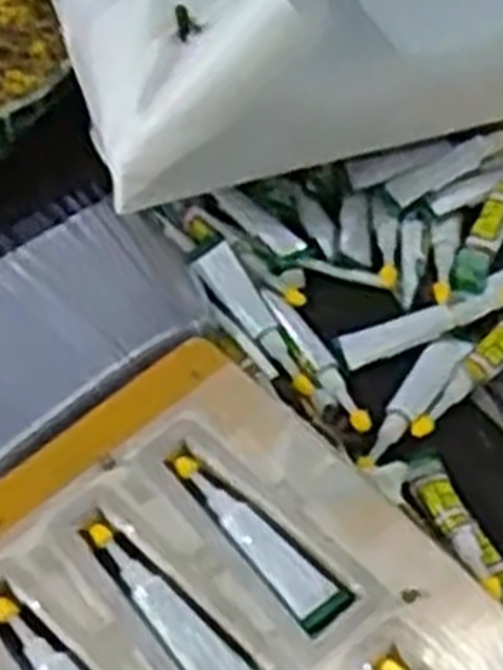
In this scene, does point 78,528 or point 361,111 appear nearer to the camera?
point 78,528

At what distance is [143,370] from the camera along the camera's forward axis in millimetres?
487

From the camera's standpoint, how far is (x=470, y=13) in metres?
0.528

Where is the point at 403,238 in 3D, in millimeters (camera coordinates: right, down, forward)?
(69, -43, 545)

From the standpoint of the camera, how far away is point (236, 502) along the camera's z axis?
1.473 ft

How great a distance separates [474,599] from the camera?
16.40 inches

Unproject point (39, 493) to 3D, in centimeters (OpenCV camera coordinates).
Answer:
(-7.9, 6.0, 45.7)

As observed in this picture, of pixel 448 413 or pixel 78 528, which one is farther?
pixel 448 413

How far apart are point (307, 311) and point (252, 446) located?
0.096 metres

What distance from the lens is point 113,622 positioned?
0.425 m

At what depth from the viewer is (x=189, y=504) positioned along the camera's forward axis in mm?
451

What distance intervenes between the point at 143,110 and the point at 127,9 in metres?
0.057

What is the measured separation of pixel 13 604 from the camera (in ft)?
1.415

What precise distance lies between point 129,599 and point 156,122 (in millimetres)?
199

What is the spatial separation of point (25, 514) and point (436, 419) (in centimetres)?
17.1

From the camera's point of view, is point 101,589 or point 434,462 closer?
point 101,589

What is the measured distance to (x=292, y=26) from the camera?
48.6 centimetres

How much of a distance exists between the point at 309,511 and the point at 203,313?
11.8 cm

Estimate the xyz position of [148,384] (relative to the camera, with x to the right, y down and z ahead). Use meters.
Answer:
(-0.040, 0.020, 0.479)

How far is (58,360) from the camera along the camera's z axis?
0.508 meters

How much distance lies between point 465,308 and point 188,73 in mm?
153
